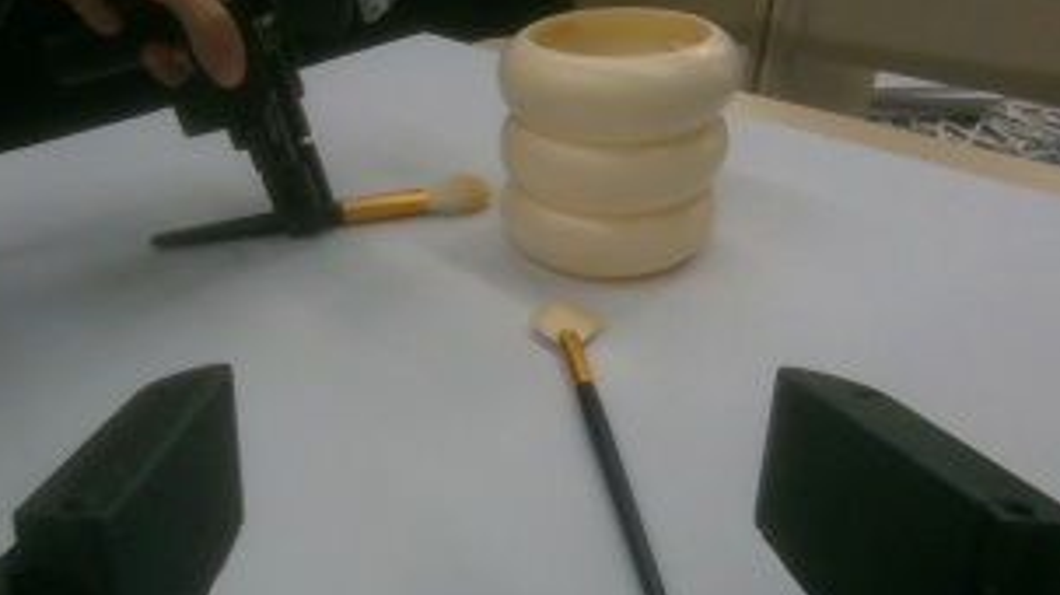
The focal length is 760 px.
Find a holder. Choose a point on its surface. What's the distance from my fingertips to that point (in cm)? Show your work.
Where the fingertips would meet: pixel (489, 401), depth: about 11.2 cm
Holder: pixel (617, 134), depth: about 30.5 cm
Ahead = object depth - fingertip depth = 30.5 - 11.2 = 19.3 cm
Right of the fingertips: about 6.7 cm
Down from the fingertips: about -9.6 cm
Straight-line distance = sqrt(ahead^2 + right^2 + down^2) = sqrt(19.3^2 + 6.7^2 + (-9.6)^2) = 22.6 cm
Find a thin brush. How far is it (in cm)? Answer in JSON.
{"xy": [606, 463], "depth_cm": 25.1}
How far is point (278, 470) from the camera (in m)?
0.27
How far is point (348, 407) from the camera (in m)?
0.29
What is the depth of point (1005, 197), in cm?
38.9
